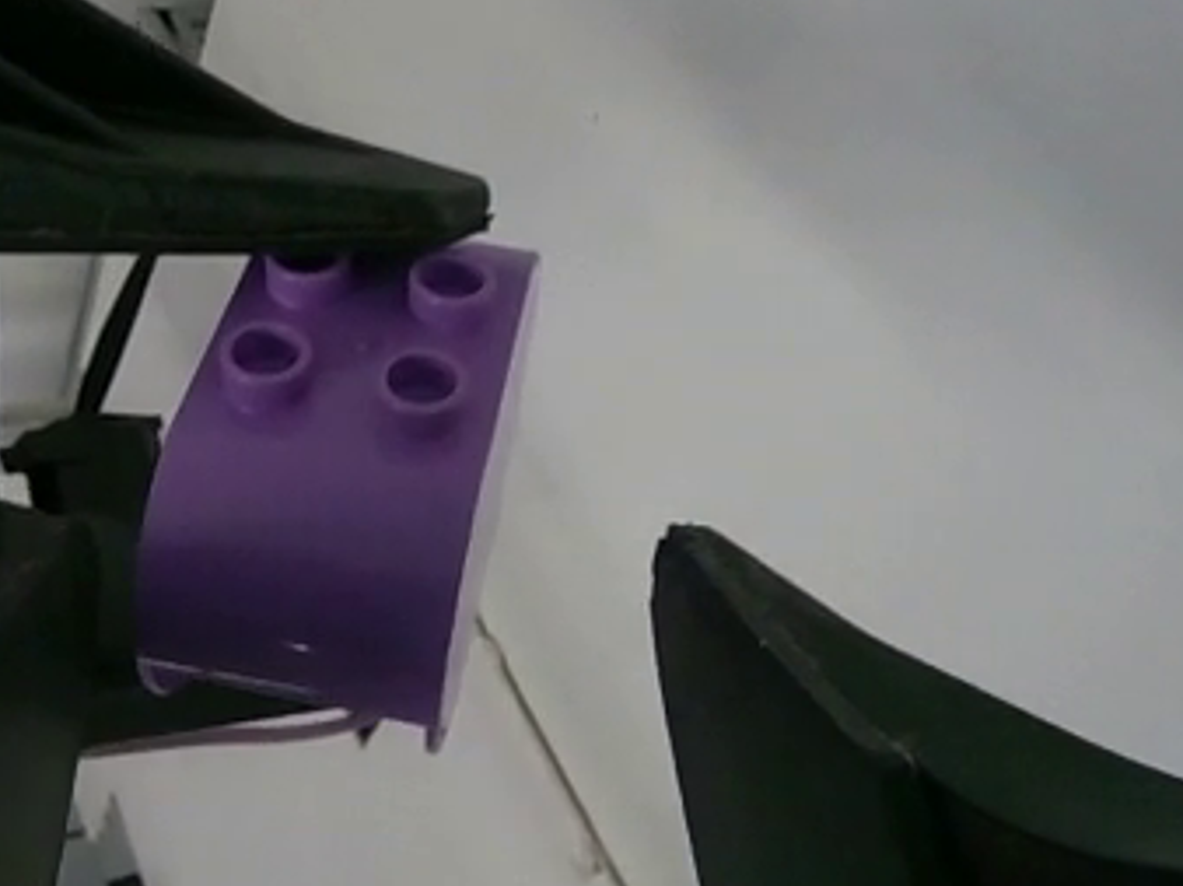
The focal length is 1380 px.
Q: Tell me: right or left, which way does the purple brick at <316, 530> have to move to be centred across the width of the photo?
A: right
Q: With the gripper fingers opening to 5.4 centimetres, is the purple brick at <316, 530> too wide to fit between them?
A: no
